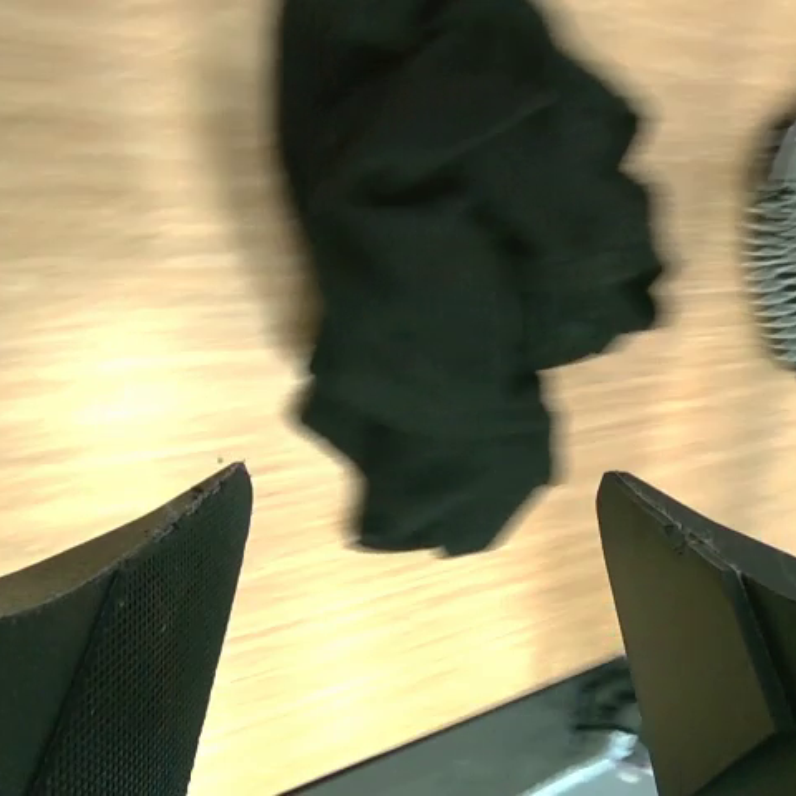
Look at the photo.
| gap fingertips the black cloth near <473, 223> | 15 cm |
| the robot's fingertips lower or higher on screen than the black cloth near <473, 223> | lower |
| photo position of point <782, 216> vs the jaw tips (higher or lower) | higher |
